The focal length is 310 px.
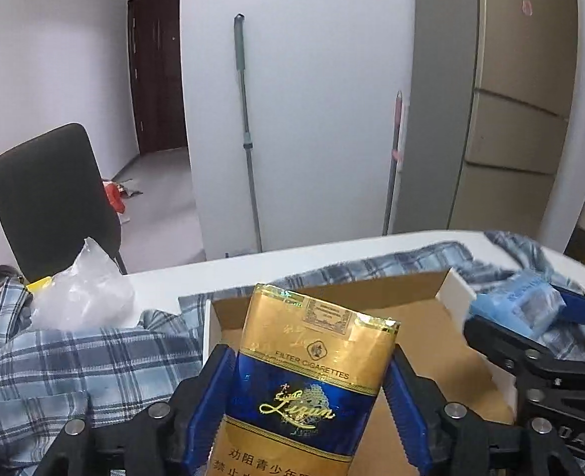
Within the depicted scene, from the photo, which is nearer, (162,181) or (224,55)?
(224,55)

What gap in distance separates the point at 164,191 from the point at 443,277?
2.642 m

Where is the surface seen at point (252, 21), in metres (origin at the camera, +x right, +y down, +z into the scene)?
(-0.164, -0.849, 0.978)

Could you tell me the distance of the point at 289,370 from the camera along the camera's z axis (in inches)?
3.90

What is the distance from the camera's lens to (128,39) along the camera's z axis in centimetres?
281.0

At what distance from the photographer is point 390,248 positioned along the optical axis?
40.3 cm

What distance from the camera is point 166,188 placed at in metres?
2.615

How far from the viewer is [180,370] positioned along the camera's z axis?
0.221 metres

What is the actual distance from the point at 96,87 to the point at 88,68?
23.8 centimetres

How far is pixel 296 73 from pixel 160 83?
9.561 feet

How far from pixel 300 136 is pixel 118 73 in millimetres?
2935

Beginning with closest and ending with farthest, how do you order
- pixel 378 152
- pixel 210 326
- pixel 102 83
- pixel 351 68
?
pixel 210 326 → pixel 351 68 → pixel 378 152 → pixel 102 83

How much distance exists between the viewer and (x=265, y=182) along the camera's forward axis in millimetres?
1330

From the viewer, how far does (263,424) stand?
0.094m

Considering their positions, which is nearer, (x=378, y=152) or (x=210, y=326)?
(x=210, y=326)

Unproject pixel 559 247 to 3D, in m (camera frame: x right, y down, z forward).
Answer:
(1.467, 0.001, 1.220)

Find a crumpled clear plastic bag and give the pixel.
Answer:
(84,288)

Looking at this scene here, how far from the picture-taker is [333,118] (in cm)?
122.3
